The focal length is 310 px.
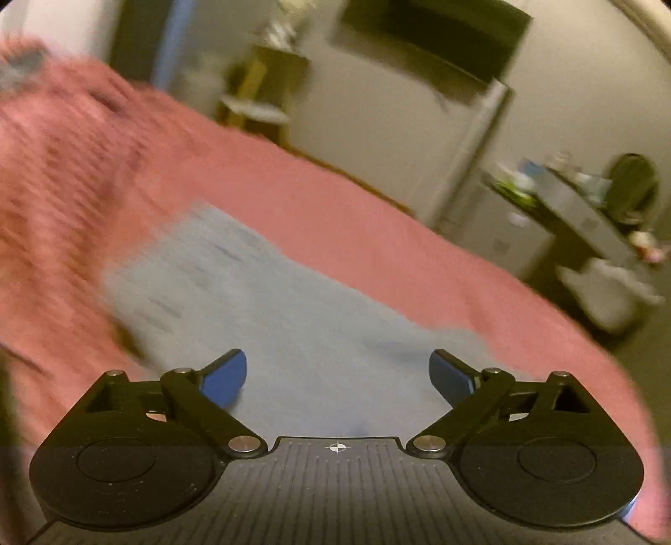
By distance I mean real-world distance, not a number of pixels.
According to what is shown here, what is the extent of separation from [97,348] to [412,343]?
0.273m

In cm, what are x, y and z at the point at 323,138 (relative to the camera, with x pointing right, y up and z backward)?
(-9.7, 83.5, -174.3)

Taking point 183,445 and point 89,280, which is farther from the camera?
point 89,280

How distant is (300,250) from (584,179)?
5.503 feet

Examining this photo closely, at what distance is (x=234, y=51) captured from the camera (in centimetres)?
153.9

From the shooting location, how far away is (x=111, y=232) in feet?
0.882

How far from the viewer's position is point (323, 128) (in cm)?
171.1

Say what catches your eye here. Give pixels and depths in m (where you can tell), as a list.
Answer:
- tall white cabinet (68, 29)
- cluttered table (587, 201): 1.107 m
- pants (268, 302): 0.247 m
- bedspread (377, 218): 0.499 m

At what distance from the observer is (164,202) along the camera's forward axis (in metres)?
0.335

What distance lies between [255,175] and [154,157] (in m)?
0.163

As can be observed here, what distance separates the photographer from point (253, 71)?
146.0 cm

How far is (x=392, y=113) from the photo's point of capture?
1548 millimetres

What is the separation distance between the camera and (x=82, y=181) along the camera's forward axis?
20.7cm

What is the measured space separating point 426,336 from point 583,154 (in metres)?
1.723

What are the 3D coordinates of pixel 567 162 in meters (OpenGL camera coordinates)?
(1.203, 0.617, -1.268)

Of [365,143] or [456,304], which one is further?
[365,143]

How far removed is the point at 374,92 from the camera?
4.983ft

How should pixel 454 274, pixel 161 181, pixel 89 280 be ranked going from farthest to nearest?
pixel 454 274
pixel 161 181
pixel 89 280
